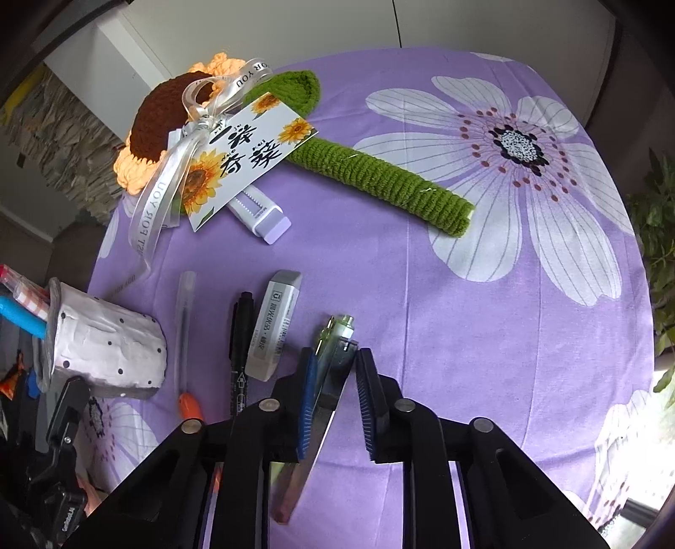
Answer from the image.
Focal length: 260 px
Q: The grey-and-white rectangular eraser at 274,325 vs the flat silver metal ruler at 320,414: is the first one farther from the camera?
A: yep
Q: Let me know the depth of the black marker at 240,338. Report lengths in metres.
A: The camera is 0.144 metres from the black marker at 240,338.
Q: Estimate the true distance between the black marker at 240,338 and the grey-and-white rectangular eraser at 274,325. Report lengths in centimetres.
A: Close to 2.5 centimetres.
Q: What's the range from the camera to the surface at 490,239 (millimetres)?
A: Somewhere near 133 millimetres.
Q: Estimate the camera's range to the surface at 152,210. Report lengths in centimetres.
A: Somewhere near 15.4 centimetres.
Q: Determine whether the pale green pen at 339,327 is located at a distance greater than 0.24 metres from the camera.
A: nope
